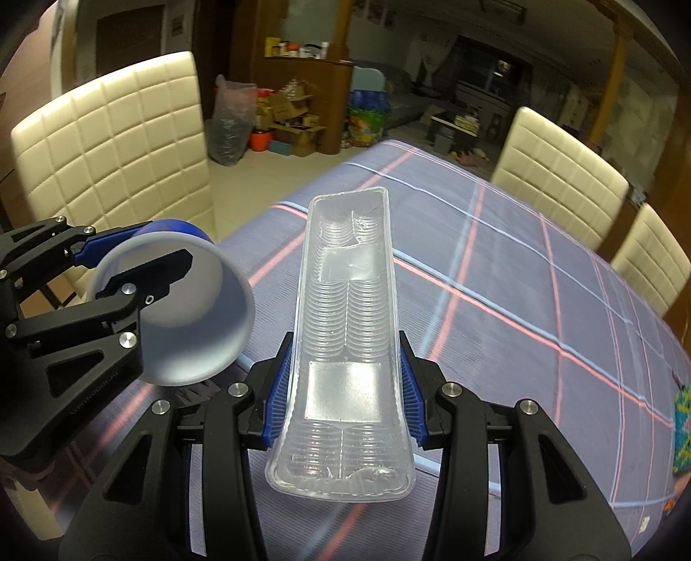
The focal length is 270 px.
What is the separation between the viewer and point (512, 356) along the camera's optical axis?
20.4 cm

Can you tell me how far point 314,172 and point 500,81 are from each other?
495.8 cm

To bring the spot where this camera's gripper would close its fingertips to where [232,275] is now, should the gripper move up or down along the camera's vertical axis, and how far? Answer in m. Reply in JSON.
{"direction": "up", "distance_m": 0.037}

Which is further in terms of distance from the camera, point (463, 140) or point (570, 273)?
point (463, 140)

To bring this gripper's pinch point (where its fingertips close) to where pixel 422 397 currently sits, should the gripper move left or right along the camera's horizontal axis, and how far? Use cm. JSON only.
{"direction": "right", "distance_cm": 2.3}

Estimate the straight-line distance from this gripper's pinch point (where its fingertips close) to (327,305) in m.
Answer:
0.026

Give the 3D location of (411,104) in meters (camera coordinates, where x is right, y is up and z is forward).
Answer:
(0.979, 2.532, 3.225)

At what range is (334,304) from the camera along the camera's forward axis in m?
0.141

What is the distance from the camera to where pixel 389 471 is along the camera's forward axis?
0.274 ft

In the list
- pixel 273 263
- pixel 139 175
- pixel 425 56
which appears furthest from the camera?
pixel 425 56

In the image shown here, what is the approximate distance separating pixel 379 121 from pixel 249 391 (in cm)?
270.5

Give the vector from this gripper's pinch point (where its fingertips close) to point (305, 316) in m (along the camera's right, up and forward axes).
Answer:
(-0.022, 0.016, 0.008)

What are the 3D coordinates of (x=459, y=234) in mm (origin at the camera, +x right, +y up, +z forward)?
(146, 54, 316)

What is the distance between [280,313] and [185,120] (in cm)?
45.8

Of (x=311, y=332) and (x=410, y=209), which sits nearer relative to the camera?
(x=311, y=332)

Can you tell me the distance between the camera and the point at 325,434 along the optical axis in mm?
100

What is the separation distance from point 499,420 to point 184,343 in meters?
0.165

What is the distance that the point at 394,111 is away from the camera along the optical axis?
280.6cm

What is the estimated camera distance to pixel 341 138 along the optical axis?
2153mm

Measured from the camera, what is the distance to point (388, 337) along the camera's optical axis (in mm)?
127

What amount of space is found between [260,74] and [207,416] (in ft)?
8.965

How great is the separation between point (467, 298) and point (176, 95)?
0.571 metres

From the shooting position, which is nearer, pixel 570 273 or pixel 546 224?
pixel 570 273

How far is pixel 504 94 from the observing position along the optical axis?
375.9cm

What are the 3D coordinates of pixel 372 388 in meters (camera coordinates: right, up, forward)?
(0.013, -0.050, 0.112)

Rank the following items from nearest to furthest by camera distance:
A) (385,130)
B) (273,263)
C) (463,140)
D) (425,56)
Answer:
(273,263) < (463,140) < (385,130) < (425,56)

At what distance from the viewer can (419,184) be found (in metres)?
0.387
